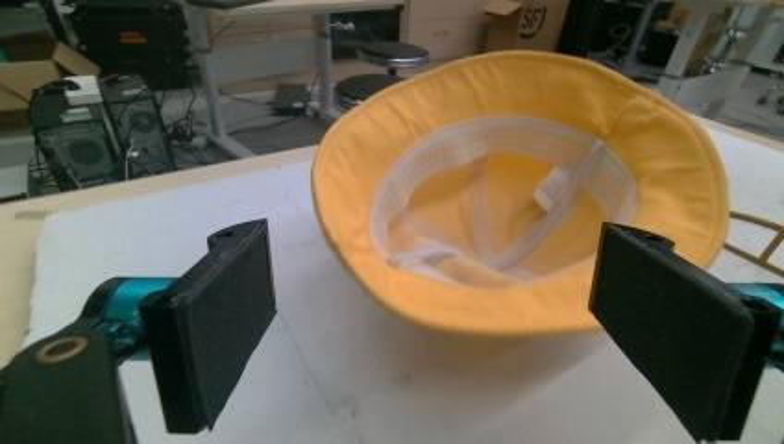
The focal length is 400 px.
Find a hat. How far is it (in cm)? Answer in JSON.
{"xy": [514, 148], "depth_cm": 30.0}
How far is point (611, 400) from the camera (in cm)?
21.7
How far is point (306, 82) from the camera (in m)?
2.570
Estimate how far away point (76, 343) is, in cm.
6.1
